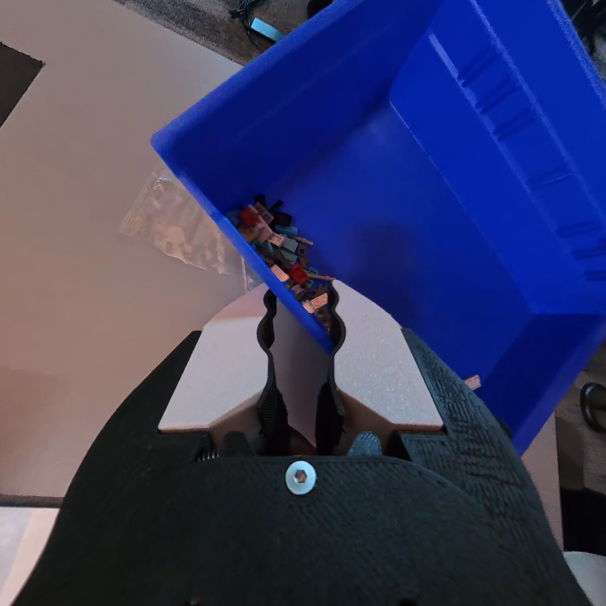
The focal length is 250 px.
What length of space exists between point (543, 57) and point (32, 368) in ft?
1.20

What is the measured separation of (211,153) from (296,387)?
17.1 centimetres

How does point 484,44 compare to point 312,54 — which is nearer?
point 312,54

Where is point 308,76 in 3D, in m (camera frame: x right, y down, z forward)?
(0.003, -0.117, 0.131)

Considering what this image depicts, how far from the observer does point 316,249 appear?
0.21 meters

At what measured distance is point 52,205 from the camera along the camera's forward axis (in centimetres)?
18.8

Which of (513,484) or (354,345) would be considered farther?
(354,345)

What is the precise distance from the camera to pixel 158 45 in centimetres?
24.3

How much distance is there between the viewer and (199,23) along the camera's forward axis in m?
1.12

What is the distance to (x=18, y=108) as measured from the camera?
0.20 meters

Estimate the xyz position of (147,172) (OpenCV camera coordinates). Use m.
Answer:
(-0.130, -0.110, 0.214)

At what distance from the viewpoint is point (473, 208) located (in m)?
0.24

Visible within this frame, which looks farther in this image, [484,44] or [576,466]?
[576,466]

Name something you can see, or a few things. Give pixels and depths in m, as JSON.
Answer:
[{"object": "pale table", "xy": [82, 196], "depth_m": 0.195}, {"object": "blue plastic bin", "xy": [377, 170], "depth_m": 0.224}]

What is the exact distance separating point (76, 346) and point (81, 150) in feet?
0.51

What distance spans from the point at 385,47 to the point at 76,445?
0.32 metres

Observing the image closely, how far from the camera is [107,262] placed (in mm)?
191

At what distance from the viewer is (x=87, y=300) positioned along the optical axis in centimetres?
18.2
